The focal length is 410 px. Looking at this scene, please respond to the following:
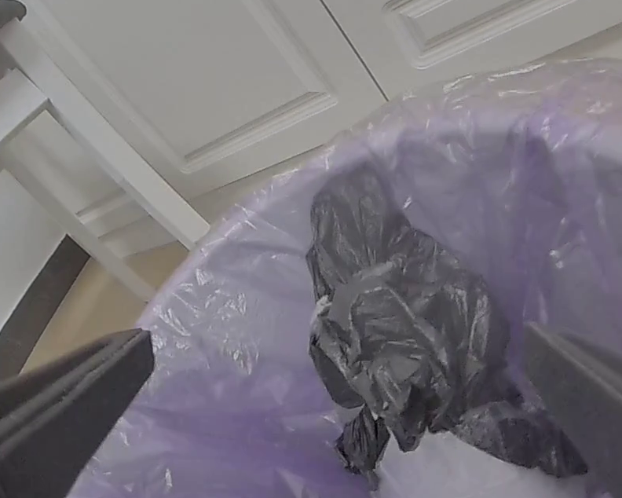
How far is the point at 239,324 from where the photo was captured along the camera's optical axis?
204mm

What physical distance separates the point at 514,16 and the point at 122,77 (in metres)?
0.51

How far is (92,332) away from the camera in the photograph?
80.8 centimetres

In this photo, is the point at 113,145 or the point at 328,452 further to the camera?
the point at 113,145

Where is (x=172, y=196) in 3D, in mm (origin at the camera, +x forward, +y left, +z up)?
(370, 129, 45)

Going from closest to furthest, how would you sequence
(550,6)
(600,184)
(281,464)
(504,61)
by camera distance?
(600,184) < (281,464) < (550,6) < (504,61)

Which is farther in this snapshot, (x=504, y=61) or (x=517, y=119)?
(x=504, y=61)

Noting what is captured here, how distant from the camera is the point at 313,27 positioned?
39.7 cm

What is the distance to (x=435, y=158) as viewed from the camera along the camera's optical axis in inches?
5.98

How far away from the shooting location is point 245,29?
41.4 cm

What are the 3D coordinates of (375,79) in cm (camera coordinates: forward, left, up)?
(43.8, -7.6, 19.3)

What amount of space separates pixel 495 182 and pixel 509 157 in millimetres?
13

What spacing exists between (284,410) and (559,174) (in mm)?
170

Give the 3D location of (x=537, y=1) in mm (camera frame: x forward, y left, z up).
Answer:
(320, -232, 236)

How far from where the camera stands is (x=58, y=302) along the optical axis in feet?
3.34

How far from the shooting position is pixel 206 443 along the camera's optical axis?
186mm

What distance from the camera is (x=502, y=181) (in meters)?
0.13

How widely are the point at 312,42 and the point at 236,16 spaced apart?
0.09 meters

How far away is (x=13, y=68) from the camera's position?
0.27 metres

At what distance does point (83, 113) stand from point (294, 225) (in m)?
0.24

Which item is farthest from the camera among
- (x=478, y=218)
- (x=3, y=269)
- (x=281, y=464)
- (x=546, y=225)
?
(x=3, y=269)

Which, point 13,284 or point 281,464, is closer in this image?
point 281,464
